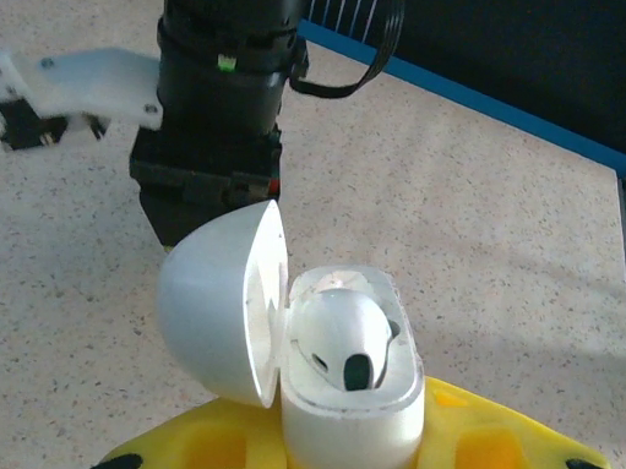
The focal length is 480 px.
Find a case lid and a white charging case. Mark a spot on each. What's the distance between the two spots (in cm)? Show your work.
Case lid: pixel (217, 305), depth ≈ 5.7 cm
White charging case: pixel (352, 440), depth ≈ 5.8 cm
Offset in the image plane ≈ 2.3 cm
Depth offset = 5.8 - 5.7 = 0.1 cm
Total distance = sqrt(offset in the image plane^2 + depth offset^2) = sqrt(2.3^2 + 0.1^2) = 2.3 cm
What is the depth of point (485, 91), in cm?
58.0
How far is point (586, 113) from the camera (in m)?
0.556
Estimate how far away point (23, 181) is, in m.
0.327
